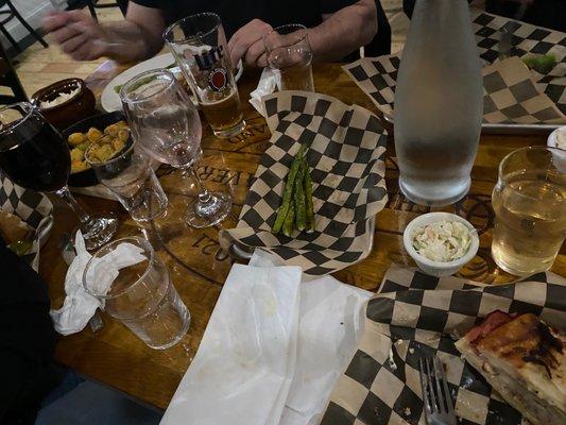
Along the camera's viewing axis, the asparagus spear at (289, 190) is 69.3 centimeters out.
The range from the camera to the black and white checkered paper liner at (330, 176) is 71.7 centimeters.
The distance of the crumpled napkin at (98, 276) from the glass of pale beer at (207, 69) is about 29.0 centimeters.
The estimated depth of the crumpled napkin at (98, 276) from the camera is 62.2 centimeters.
The picture puts the stemmed wine glass at (171, 135) at a depth of 69.7 centimeters.
Between the spot at (79, 223) and the spot at (513, 262), the object deeper in the scene is the spot at (79, 223).
Checking the spot at (226, 358) against the spot at (245, 120), the farther from the camera turns out to be the spot at (245, 120).
From the lens, the glass of pale beer at (207, 69) is about 76.5 centimeters away.
